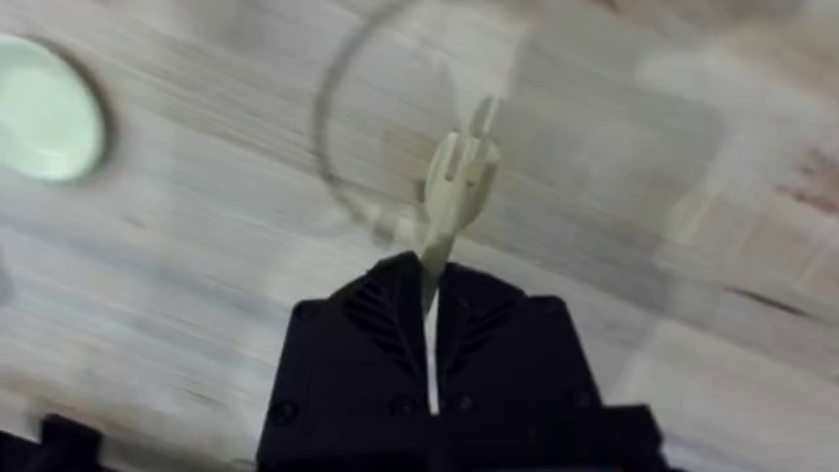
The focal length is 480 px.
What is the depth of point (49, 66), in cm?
26.2
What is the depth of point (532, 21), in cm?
23.7
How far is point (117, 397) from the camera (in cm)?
36.8
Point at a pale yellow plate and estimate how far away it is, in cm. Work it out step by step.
Position in the image: (50, 113)
Edge pixels: (52, 53), (52, 180)
Size in pixels = 180 - 53 = 127 px
Real size ≈ 7.5 cm
Depth = focal length * real size / size in pixels = 480 * 7.5 / 127 = 28.3 cm
